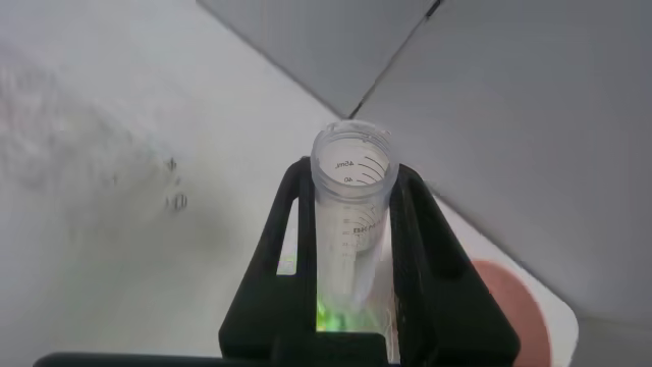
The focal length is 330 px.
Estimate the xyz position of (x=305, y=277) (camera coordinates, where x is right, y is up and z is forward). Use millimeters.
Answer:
(-4, -22, 80)

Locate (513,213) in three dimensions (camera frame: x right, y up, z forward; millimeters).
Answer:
(203, -28, 350)

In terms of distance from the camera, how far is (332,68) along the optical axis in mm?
345

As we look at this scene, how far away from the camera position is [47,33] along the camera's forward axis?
34.5 centimetres

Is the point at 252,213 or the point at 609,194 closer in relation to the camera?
the point at 609,194

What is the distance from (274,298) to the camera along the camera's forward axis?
7.5 cm

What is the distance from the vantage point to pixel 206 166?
13.55 inches

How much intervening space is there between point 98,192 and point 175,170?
0.230 feet

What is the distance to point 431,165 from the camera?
1.215ft

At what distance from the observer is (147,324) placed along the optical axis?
293 millimetres

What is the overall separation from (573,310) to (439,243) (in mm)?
464

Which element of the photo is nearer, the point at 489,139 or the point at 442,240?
the point at 442,240

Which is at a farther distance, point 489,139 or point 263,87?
point 263,87

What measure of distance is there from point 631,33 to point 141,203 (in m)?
0.381

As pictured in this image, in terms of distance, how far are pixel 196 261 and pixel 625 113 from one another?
0.355 metres

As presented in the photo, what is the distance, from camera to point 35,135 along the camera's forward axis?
307mm

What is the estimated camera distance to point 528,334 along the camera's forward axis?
0.326 meters
